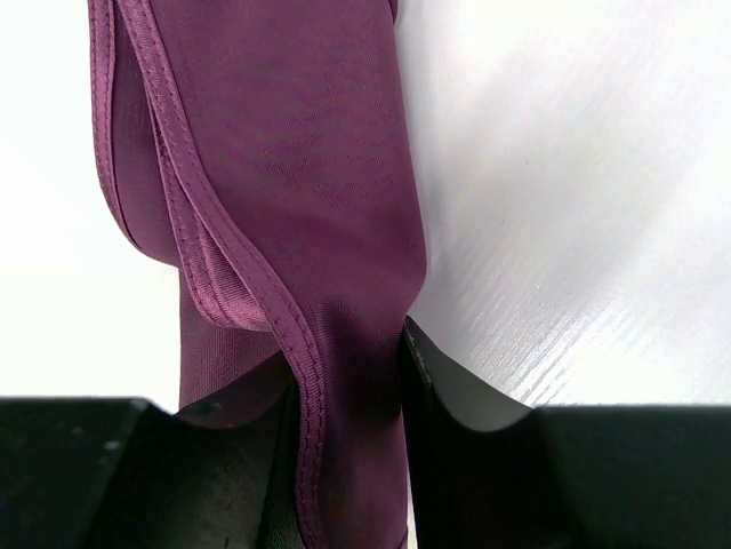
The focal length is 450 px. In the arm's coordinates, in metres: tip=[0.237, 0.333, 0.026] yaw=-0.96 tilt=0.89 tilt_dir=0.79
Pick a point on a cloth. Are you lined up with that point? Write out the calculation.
Cloth: at (308, 160)
Spot straight below the gripper: (358, 328)
Error right in the image ≈ -0.012 m
Error up in the image ≈ 0.052 m
Image right, in the arm's axes = (cos(yaw), sin(yaw)) = (cos(-0.96), sin(-0.96)) = (0.574, -0.819)
Image up, in the arm's axes = (-sin(yaw), cos(yaw)) = (0.819, 0.574)
Move = error right × image right + error up × image up = -0.012 × (0.574, -0.819) + 0.052 × (0.819, 0.574) = (0.036, 0.040) m
Target = tip + move = (0.237, 0.333) + (0.036, 0.040) = (0.273, 0.373) m
Distance to move = √(0.036² + 0.040²) = 0.054 m
Lined up (within 0.02 m)? 0.054 ≥ 0.02, so no
